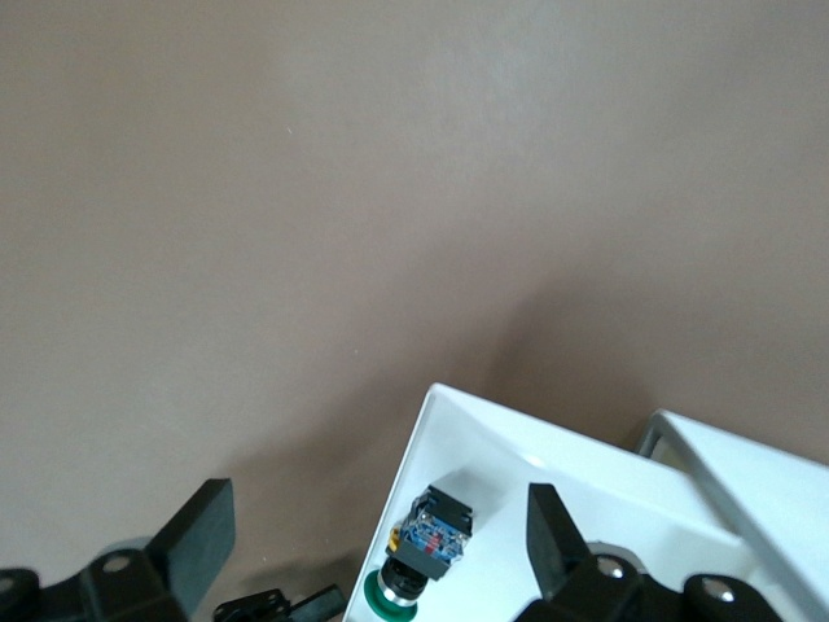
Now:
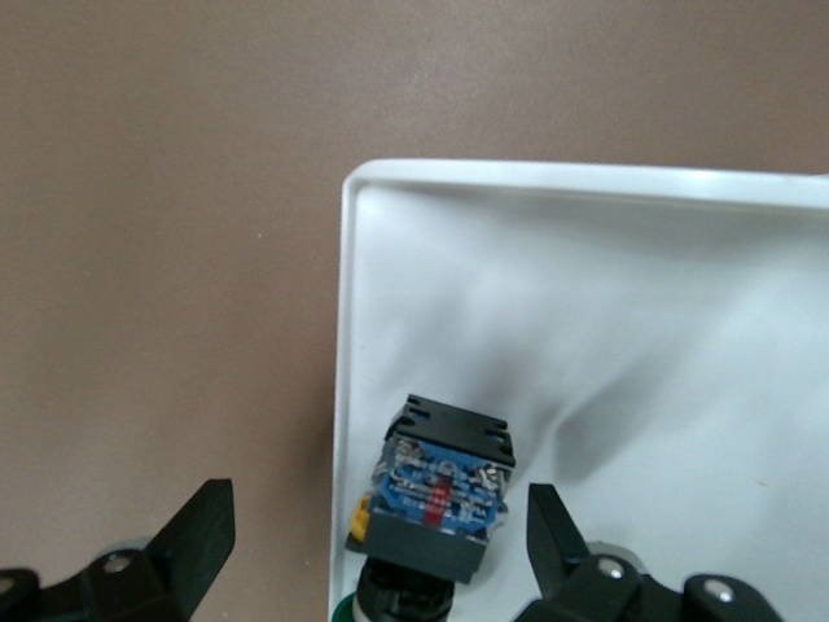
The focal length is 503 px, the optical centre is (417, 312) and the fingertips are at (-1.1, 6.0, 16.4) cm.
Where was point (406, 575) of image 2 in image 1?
[409, 570]
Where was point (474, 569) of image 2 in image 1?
[441, 576]
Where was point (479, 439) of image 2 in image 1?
[458, 519]
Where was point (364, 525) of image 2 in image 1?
[396, 544]
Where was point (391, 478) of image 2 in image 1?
[415, 528]
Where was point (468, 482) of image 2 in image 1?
[449, 538]
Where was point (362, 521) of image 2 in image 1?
[395, 541]
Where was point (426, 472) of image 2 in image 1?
[432, 530]
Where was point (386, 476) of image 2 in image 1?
[414, 526]
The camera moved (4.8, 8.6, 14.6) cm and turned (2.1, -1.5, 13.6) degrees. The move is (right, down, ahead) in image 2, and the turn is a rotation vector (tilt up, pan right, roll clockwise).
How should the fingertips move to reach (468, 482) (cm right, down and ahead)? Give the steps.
Same point in image 1: (449, 538)
Lens distortion: small
With the camera's turn undone = (449, 538) rotated by (-2.1, 1.5, -13.6) degrees = (518, 545)
Shift in y = 545 - 482 = 63 px
Pixels from centre = 545 - 312 = 233 px
Depth = (focal length × move down - pixels from centre × move ahead) / shift = (503 × 8.6 - 233 × 14.6) / 63 = (4325.8 - 3401.8) / 63 = 924 / 63 = 14.7 cm
Right of the camera = (x - centre x) × depth / focal length = (468 - 417) × 14.7 / 503 = 1.5 cm
Down from the camera = (y - centre y) × depth / focal length = (482 - 312) × 14.7 / 503 = 5.0 cm
From the fingertips = (right, down, depth) - fingertips = (1.5, 5.0, 14.7) - (-1.1, 6.0, 16.4) = (2.6, -1.0, -1.7) cm
If I closed now, would that point be between the fingertips? maybe
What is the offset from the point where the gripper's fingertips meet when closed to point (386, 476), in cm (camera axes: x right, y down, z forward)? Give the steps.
Same point in image 1: (414, 526)
Lens distortion: small
With the camera's turn undone = (414, 526) rotated by (-2.1, 1.5, -13.6) degrees = (481, 541)
Shift in x = 481 - 386 = 95 px
Pixels from centre = 481 - 417 = 64 px
Depth = (focal length × move right - pixels from centre × move ahead) / shift = (503 × 4.8 - 64 × 14.6) / 95 = (2414.4 - 934.4) / 95 = 1480 / 95 = 15.6 cm
Right of the camera = (x - centre x) × depth / focal length = (386 - 417) × 15.6 / 503 = -1.0 cm
Down from the camera = (y - centre y) × depth / focal length = (476 - 312) × 15.6 / 503 = 5.1 cm
From the fingertips = (right, down, depth) - fingertips = (-1.0, 5.1, 15.6) - (-1.1, 6.0, 16.4) = (0.1, -0.9, -0.8) cm
If I closed now, would that point be between the fingertips? yes
